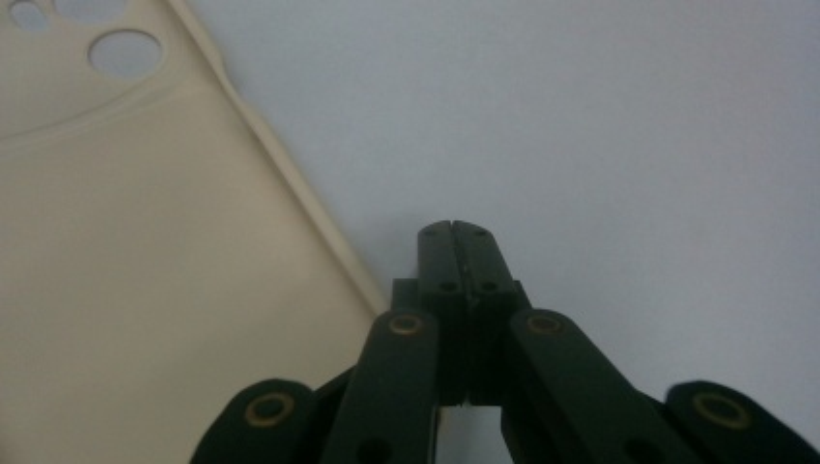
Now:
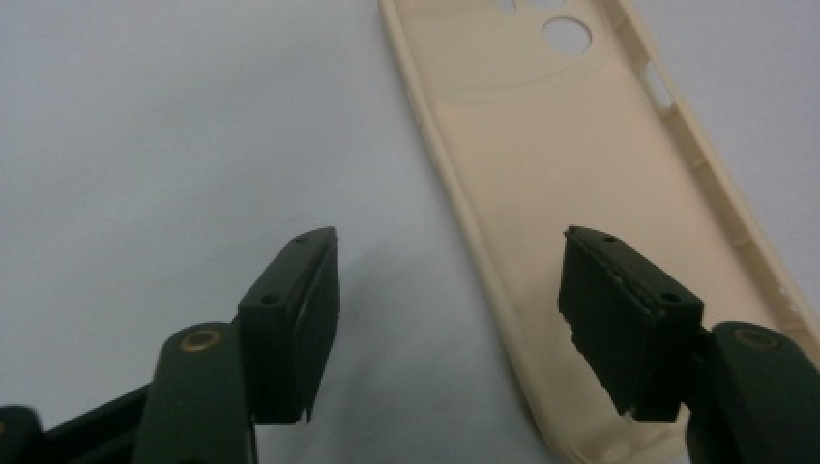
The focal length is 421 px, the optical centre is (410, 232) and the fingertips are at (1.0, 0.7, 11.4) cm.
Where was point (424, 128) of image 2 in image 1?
out of view
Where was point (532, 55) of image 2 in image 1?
[73, 83]
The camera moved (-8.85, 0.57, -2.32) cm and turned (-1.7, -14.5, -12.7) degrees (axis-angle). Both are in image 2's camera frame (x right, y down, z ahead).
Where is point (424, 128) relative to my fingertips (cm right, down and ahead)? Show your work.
Match in image 1: out of view, so can't triangulate
Estimated depth ≈ 13.8 cm
Right of the camera = (x − centre x) × depth ÷ focal length = (424 − 410) × 13.8 ÷ 421 = 0.5 cm
Down from the camera = (y − centre y) × depth ÷ focal length = (128 − 232) × 13.8 ÷ 421 = -3.4 cm
From the fingertips = (right, down, depth) − fingertips = (0.5, -3.4, 13.8) − (1.0, 0.7, 11.4) = (-0.5, -4.1, 2.4) cm
Is that point where the fingertips would close? no
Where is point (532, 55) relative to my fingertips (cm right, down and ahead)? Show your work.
Match in image 1: (73, 83)
Lens distortion: small
With the camera's turn undone = (73, 83) rotated by (1.7, 14.5, 12.7) degrees = (252, 39)
Parallax in x = 252 − 532 = -280 px
Pixels from centre = 252 − 410 = -158 px
Depth = (focal length × move right − pixels from centre × move ahead) ÷ parallax = (421 × (-8.85) − (-158) × (-2.32)) ÷ (-280) = (-3725.85 − 366.56) ÷ (-280) = -4092.41 ÷ (-280) = 14.6 cm
Right of the camera = (x − centre x) × depth ÷ focal length = (532 − 410) × 14.6 ÷ 421 = 4.2 cm
Down from the camera = (y − centre y) × depth ÷ focal length = (55 − 232) × 14.6 ÷ 421 = -6.1 cm
From the fingertips = (right, down, depth) − fingertips = (4.2, -6.1, 14.6) − (1.0, 0.7, 11.4) = (3.2, -6.8, 3.2) cm
Is that point where the fingertips would close? no
